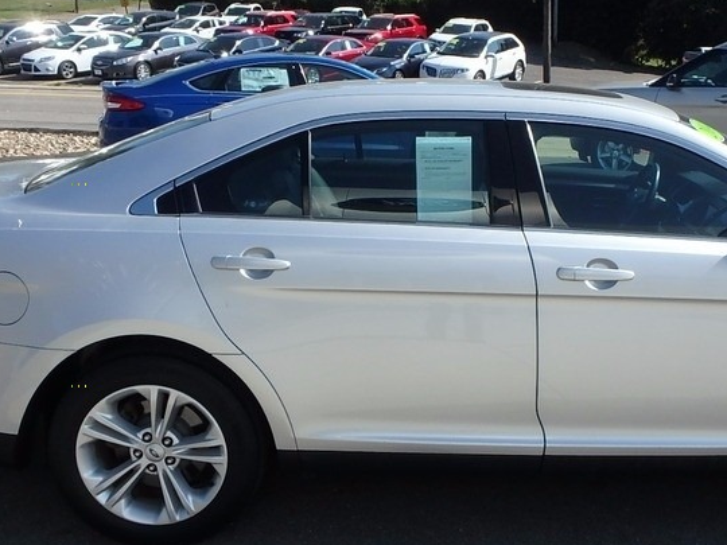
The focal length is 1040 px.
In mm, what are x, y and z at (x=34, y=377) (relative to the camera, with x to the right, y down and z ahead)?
(-1140, 363, 3829)

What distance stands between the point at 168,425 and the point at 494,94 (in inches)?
67.8

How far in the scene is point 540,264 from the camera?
3575mm

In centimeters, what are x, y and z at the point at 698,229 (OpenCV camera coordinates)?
(122, -16, 367)

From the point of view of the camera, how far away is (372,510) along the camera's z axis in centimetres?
418

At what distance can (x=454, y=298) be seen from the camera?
11.8ft

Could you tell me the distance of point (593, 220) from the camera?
3.72 meters

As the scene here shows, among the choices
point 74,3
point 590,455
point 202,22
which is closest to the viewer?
point 590,455

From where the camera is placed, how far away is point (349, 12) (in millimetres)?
51321

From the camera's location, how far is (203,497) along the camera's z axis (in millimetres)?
3866

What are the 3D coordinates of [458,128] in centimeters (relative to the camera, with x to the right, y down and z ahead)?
(35, -54, 384)

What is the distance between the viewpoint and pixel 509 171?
376 cm

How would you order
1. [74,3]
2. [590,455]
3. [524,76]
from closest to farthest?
1. [590,455]
2. [524,76]
3. [74,3]

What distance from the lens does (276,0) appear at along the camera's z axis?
6575 cm

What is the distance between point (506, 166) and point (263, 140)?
2.96 feet

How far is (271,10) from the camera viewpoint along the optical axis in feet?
211

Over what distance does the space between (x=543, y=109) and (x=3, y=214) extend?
2007mm

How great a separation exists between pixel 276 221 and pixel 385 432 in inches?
33.5

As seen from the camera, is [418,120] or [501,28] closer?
[418,120]

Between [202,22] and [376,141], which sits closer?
[376,141]

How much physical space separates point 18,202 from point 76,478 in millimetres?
1035

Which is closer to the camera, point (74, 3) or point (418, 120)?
point (418, 120)

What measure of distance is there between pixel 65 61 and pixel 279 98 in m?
34.7
